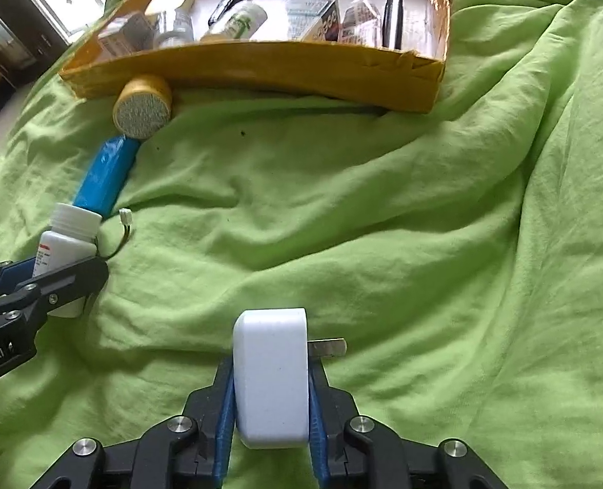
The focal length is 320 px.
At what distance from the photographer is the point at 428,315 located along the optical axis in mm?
133

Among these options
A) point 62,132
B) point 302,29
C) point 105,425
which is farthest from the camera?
point 62,132

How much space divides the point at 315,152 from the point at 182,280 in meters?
0.097

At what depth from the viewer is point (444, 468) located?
0.054 meters

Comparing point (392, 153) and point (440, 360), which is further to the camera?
point (392, 153)

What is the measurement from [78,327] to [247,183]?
12.7 centimetres

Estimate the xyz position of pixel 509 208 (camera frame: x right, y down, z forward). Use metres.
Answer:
(0.112, -0.023, 0.142)

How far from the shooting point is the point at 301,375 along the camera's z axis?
9.1 centimetres

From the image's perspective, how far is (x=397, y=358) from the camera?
0.425 ft

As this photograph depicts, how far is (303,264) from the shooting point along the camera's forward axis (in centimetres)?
13.9

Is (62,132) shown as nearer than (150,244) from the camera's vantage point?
No

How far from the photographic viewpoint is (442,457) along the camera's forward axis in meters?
0.058

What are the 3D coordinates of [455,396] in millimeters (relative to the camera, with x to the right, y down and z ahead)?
(67, 61, 111)

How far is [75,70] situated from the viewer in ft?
0.615

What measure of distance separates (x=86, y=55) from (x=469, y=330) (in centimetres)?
37.9

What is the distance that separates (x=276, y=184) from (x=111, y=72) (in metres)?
0.170

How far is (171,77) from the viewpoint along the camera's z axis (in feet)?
0.612

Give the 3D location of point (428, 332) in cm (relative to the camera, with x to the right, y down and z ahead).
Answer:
(5.9, 3.8, 13.1)

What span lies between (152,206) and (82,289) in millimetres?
63

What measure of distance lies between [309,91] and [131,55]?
12.8cm

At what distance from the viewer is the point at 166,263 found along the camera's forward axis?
5.74 inches

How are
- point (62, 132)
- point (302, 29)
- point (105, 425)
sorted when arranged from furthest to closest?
point (62, 132) > point (302, 29) > point (105, 425)
